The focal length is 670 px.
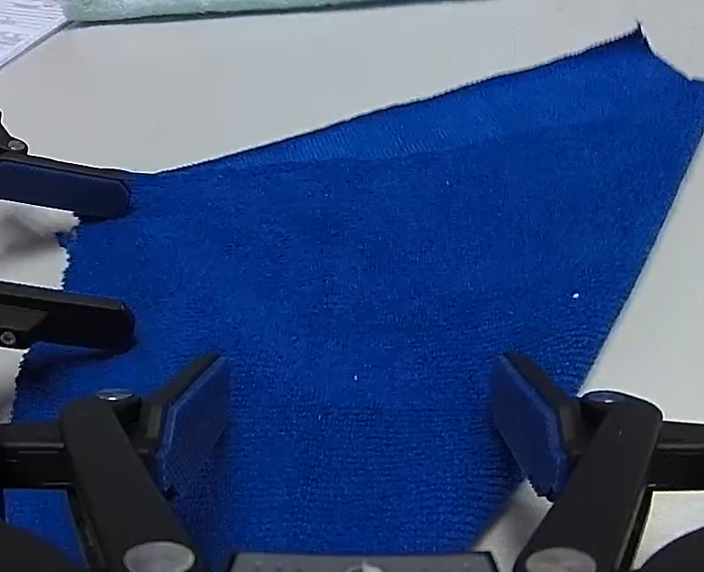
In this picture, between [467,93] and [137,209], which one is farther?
[467,93]

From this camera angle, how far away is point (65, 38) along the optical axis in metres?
0.434

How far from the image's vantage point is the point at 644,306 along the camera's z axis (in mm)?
207

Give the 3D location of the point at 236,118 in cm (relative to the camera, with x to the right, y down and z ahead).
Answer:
(-5.6, -7.9, 31.7)

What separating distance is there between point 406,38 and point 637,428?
1.002 ft

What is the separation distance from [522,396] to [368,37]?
28.3 cm

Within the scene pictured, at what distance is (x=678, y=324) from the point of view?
20.0cm

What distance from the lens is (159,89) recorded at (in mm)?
353

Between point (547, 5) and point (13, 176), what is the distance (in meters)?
0.303

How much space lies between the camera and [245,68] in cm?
35.3

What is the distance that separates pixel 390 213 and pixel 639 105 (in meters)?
0.123

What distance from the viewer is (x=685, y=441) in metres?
0.094

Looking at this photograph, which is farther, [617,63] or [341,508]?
[617,63]

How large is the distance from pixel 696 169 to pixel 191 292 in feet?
0.656

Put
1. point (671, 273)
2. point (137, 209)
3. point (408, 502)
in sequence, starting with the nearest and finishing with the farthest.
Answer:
1. point (408, 502)
2. point (671, 273)
3. point (137, 209)

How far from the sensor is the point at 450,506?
0.160 meters

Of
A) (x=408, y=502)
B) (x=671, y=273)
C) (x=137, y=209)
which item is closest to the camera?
(x=408, y=502)

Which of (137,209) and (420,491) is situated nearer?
(420,491)

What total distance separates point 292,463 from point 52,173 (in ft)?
0.458

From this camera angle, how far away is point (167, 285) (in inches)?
9.12

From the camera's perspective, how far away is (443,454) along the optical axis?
175mm

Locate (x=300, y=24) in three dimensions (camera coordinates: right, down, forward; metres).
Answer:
(-0.031, -0.155, 0.384)

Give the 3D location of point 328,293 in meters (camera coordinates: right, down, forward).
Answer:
(-0.008, 0.003, 0.223)
